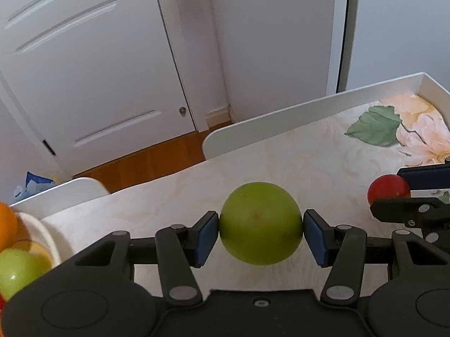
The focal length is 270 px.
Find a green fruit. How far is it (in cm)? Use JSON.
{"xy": [260, 217], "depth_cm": 13.6}
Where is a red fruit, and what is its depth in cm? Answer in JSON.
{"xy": [387, 186], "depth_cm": 17.4}
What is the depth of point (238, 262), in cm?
18.7
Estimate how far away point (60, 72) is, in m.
0.814
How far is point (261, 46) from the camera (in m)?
0.547
